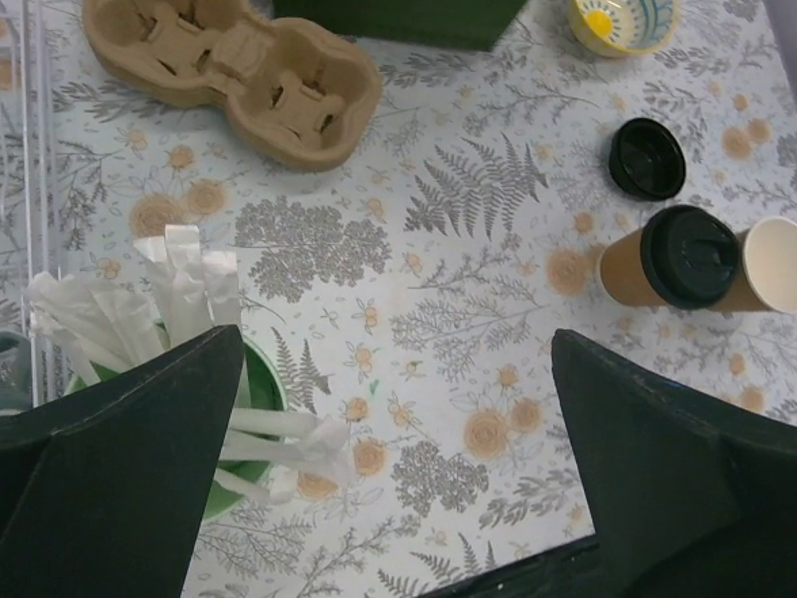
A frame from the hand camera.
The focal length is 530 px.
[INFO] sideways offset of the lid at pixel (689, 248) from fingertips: right by 0.232 meters
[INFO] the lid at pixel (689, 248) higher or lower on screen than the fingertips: higher
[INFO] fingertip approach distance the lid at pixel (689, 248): 0.209 meters
